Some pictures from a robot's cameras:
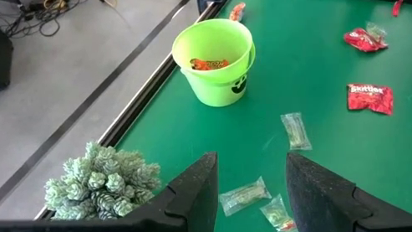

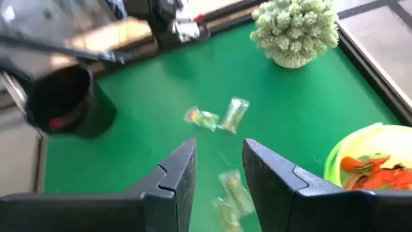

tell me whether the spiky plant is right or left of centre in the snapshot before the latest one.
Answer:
Left.
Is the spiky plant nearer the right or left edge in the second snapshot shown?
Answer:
Right.
